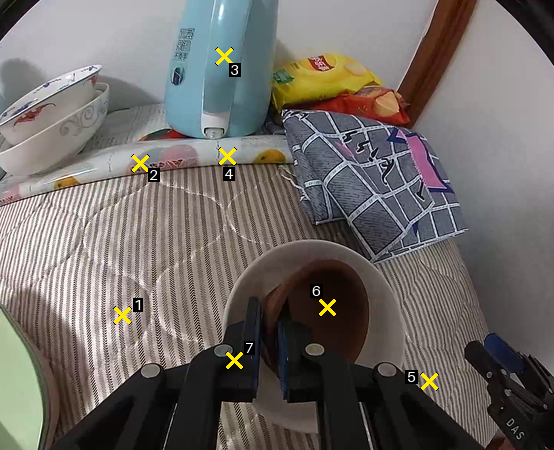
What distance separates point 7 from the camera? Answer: About 6.8 cm from the camera.
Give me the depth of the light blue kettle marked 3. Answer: Looks like 15.3 cm.
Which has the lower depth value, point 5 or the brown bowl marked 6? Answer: Should be the brown bowl marked 6.
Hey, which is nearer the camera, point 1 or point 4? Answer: Point 1 is in front.
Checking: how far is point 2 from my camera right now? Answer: Looks like 21.2 cm.
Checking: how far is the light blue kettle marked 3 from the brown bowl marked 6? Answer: Around 20.1 cm.
